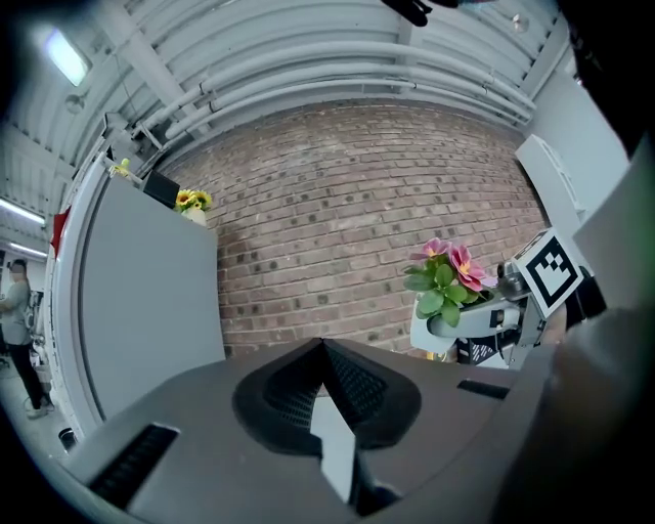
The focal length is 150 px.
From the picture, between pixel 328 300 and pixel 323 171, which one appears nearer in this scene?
pixel 328 300

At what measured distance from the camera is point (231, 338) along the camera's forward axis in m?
0.59

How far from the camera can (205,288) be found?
0.50 m

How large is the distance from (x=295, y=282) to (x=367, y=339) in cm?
36.6

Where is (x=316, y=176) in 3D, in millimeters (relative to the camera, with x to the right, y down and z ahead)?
(-51, -428, 717)

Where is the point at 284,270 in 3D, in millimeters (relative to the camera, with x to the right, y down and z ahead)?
(-180, 38, 634)

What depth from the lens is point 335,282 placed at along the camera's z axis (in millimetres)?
608

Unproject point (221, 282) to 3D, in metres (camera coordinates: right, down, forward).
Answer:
(-0.496, 0.100, 0.644)

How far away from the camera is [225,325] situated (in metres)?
0.60

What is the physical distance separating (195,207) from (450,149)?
1.46 meters

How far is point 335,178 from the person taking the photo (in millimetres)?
707

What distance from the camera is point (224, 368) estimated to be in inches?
2.36

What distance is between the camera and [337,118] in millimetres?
821

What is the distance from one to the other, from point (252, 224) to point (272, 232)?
124 millimetres

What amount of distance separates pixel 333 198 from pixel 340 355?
696 millimetres

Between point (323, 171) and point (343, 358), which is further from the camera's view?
point (323, 171)

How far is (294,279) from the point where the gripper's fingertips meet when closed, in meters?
0.53

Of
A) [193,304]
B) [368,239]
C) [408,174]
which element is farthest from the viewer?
[408,174]

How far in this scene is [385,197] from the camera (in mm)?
669

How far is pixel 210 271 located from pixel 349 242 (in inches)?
23.14

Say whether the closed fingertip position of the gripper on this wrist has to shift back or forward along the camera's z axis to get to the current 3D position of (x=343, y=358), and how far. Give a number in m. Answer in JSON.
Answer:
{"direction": "back", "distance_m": 0.028}

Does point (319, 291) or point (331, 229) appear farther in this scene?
point (331, 229)

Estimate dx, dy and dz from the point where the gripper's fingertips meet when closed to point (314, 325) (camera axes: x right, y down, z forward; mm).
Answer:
(-56, 199, 470)

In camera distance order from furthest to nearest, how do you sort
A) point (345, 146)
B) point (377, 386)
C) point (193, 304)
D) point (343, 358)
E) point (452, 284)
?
1. point (345, 146)
2. point (193, 304)
3. point (452, 284)
4. point (343, 358)
5. point (377, 386)

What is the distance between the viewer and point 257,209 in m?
0.70

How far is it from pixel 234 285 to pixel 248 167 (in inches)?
26.82

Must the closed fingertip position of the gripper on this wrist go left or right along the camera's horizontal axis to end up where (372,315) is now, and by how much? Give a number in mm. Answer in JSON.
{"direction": "right", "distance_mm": 168}
